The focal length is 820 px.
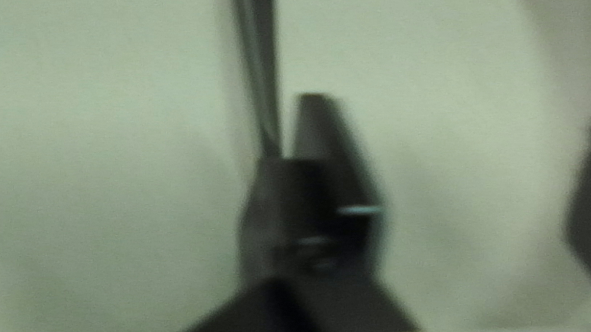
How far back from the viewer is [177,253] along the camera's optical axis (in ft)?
0.91

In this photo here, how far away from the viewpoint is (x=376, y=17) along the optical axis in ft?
0.80

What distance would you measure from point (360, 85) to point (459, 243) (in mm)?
62

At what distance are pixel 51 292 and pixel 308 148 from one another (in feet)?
0.55

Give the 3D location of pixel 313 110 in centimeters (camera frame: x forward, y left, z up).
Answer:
(14.6, -0.3, 1.0)

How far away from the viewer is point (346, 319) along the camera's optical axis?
0.345 feet

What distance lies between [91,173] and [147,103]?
0.03 meters

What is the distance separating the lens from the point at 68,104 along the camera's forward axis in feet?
0.80

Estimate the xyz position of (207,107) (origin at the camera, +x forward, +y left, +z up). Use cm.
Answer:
(25.2, 2.7, 1.8)

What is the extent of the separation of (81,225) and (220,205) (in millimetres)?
47

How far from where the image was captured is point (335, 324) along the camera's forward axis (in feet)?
0.34

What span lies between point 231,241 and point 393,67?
0.08 m

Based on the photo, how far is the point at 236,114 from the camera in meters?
0.25

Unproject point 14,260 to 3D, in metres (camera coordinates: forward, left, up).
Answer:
(0.269, 0.095, -0.032)

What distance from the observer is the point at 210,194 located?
268 mm

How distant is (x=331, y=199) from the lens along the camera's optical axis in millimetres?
125

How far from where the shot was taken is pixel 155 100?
9.73 inches

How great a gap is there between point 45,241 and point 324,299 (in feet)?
0.60
